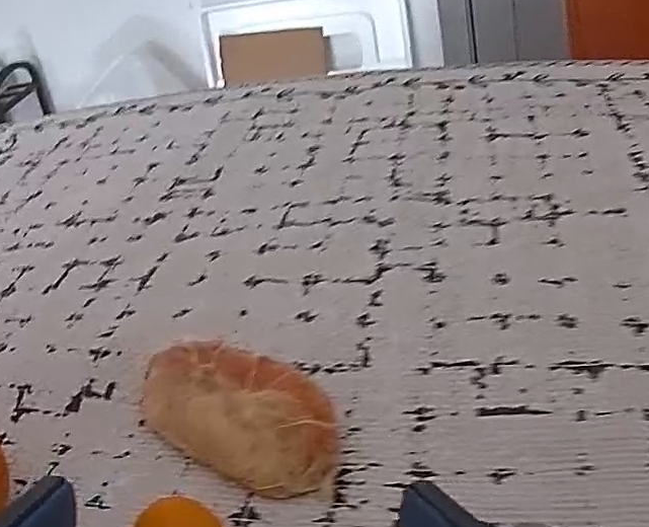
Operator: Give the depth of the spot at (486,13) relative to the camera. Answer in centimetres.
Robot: 156.1
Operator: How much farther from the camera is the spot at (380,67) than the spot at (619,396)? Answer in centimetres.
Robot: 143.9
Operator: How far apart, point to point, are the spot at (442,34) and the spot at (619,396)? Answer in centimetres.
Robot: 151.0
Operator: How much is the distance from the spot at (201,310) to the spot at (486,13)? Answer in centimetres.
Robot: 146.9
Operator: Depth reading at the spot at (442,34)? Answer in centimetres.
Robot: 160.3
